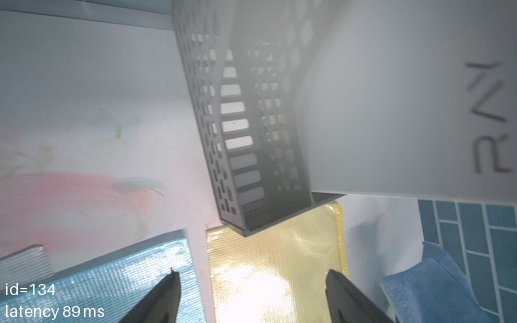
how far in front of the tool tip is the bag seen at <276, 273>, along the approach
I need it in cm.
11.3
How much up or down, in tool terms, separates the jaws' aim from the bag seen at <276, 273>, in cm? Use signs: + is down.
+16.4
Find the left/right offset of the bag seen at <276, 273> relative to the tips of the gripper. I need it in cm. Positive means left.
-3.4
